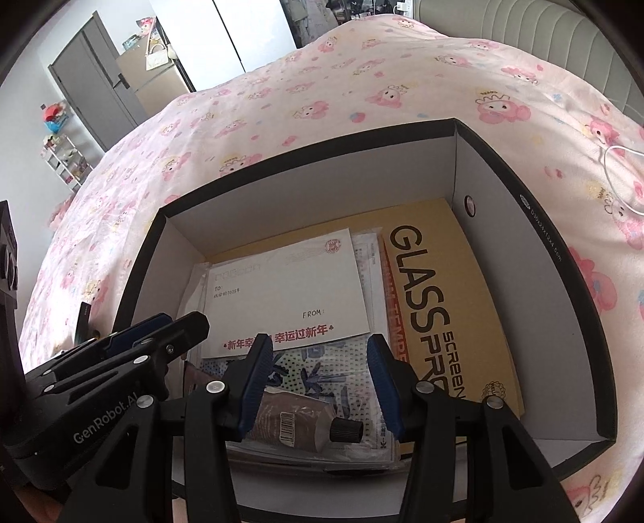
Query: Need the farther of point (229, 384) and point (143, 126) from the camera.
(1) point (143, 126) (2) point (229, 384)
Result: 1
Query: Need the farther of point (267, 221) and point (234, 134) from the camera.
(1) point (234, 134) (2) point (267, 221)
Result: 1
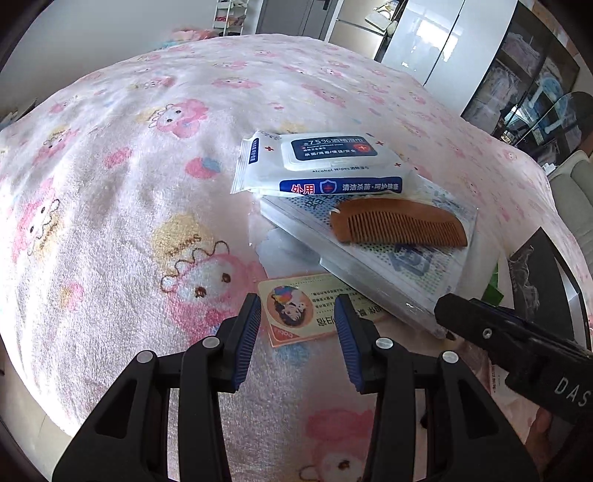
Query: Need the farther of point (205, 316) and point (163, 208) from the camera.
(1) point (205, 316) (2) point (163, 208)
Result: 2
Query: Need the farther of point (209, 72) and point (191, 106) from the camera.
(1) point (191, 106) (2) point (209, 72)
Result: 2
